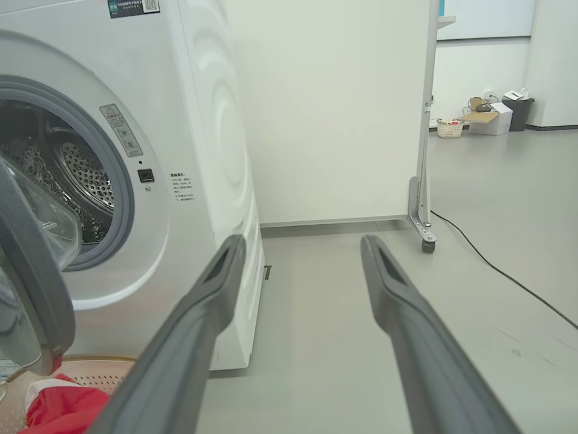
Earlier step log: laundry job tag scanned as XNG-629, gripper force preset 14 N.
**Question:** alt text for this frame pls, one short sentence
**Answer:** A two-fingered gripper faces an open front-loading washing machine with a basket of red fabric below and a white wheeled panel behind.

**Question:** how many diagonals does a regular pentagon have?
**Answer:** A regular pentagon has five diagonals.

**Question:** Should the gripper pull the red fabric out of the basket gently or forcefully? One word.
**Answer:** Gently

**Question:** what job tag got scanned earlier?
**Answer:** The scanned laundry job tag was XNG-629.

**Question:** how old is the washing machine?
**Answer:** Can't tell its age from the photo.

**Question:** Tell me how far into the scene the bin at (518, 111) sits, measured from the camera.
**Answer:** That's 271.9 centimeters.

